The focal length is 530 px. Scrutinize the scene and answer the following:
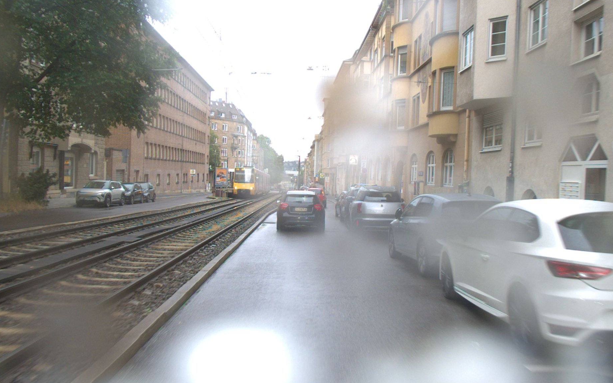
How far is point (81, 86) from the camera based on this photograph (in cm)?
2178

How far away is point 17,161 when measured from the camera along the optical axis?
31069mm

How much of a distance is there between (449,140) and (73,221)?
623 inches

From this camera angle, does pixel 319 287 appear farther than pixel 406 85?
No

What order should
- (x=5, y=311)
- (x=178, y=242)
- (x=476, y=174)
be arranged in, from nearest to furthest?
1. (x=5, y=311)
2. (x=178, y=242)
3. (x=476, y=174)

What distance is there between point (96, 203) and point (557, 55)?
26510 mm

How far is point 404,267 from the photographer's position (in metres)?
10.6

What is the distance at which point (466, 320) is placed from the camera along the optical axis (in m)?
6.43

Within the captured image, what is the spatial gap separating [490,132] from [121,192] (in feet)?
79.2

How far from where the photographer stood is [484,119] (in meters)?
19.8

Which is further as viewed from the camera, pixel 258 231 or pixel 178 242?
pixel 258 231

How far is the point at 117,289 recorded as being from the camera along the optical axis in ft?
27.5

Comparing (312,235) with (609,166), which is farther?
(312,235)

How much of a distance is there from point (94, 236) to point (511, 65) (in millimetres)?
13919

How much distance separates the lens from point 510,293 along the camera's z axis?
18.3ft

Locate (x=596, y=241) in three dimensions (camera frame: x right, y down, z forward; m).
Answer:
(2.53, 0.41, 4.65)

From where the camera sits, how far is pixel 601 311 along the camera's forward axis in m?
4.49

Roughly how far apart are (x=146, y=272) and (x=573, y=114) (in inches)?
427

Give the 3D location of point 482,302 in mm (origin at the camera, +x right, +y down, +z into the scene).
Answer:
(2100, 1265, 6380)

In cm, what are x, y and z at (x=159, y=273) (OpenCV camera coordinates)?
(-251, 135, 917)

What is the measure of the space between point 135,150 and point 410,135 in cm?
3091

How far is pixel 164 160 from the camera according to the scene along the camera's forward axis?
6487 cm

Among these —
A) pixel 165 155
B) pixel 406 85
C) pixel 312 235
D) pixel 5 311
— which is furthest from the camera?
pixel 165 155
